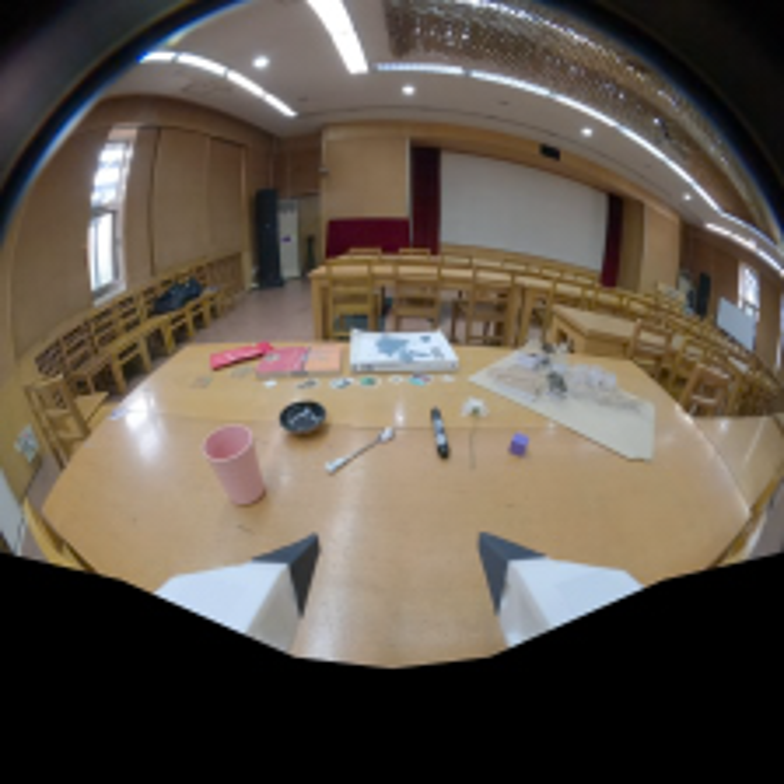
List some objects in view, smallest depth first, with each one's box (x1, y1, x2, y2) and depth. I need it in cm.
1. pink cup: [203, 424, 266, 504]; 41.8 cm
2. black bowl: [280, 402, 326, 434]; 58.8 cm
3. pink book: [256, 346, 308, 378]; 79.2 cm
4. orange book: [304, 346, 343, 374]; 81.4 cm
5. white box: [350, 329, 458, 374]; 82.0 cm
6. pink book: [210, 343, 273, 371]; 82.8 cm
7. wooden chair: [392, 256, 441, 332]; 244.4 cm
8. wooden chair: [326, 256, 382, 340]; 253.0 cm
9. wooden chair: [452, 266, 514, 346]; 284.8 cm

